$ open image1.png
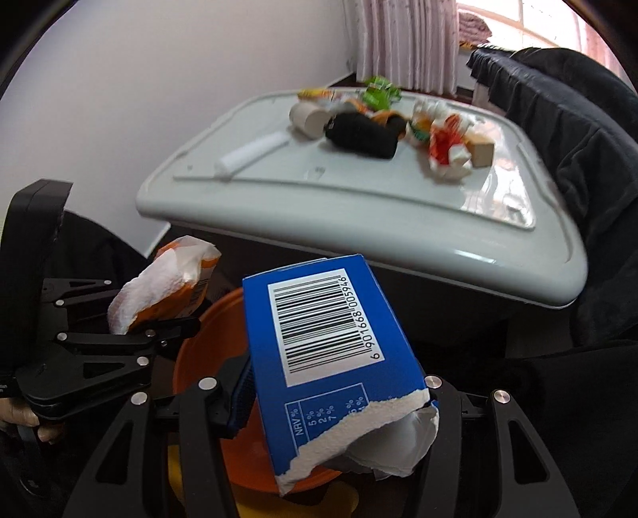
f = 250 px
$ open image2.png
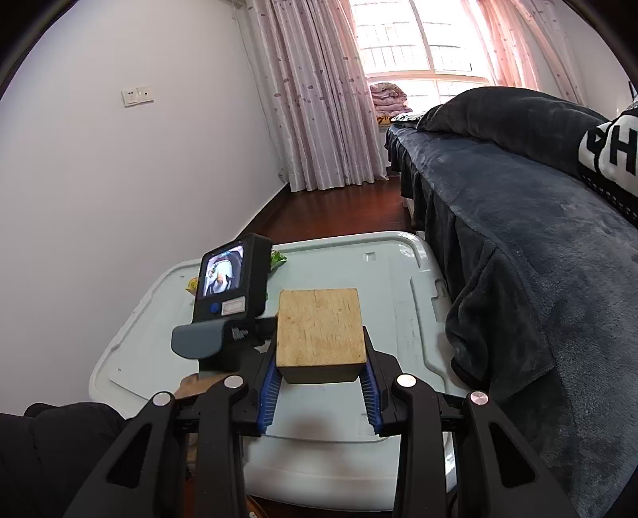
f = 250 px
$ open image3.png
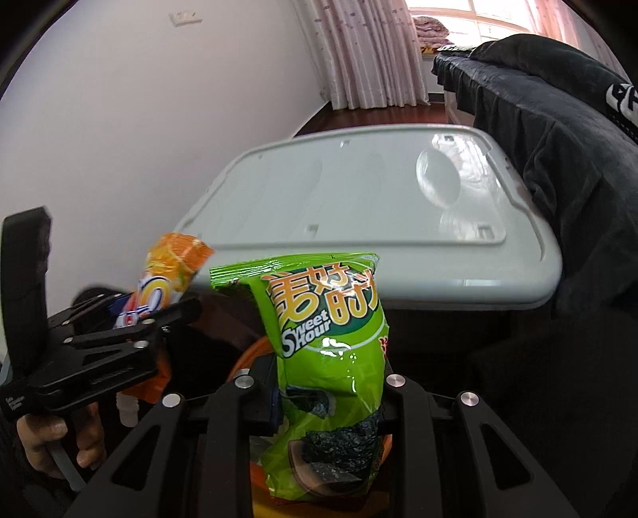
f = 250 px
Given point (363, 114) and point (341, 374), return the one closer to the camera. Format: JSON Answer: {"value": "point (341, 374)"}
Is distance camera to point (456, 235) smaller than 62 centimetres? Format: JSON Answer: {"value": true}
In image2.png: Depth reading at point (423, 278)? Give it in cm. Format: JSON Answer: {"value_cm": 34.5}
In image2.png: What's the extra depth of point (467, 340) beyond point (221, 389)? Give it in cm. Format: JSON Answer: {"value_cm": 13.4}
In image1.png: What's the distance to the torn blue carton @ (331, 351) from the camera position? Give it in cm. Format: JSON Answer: {"value_cm": 6.9}
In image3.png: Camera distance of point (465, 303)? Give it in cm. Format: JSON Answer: {"value_cm": 21.4}
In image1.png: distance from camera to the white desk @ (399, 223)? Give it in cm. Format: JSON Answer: {"value_cm": 20.2}
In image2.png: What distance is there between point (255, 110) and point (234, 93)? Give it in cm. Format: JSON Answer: {"value_cm": 29.6}
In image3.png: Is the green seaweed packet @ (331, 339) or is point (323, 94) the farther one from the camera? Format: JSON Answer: {"value": "point (323, 94)"}
